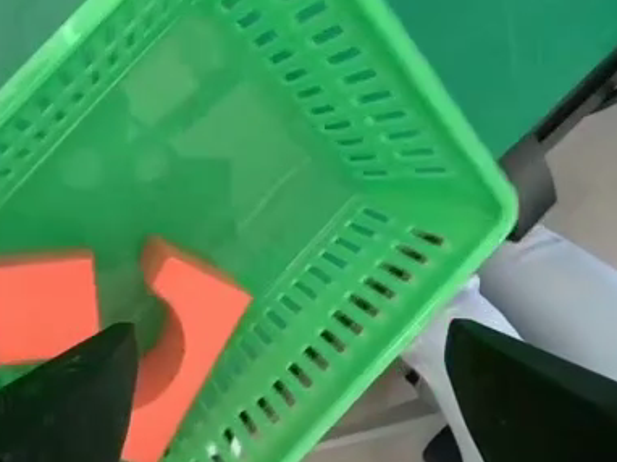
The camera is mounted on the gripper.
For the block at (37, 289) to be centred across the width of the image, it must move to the right.
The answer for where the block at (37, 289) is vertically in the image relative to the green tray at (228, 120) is down.
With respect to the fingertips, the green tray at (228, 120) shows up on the left side of the frame.
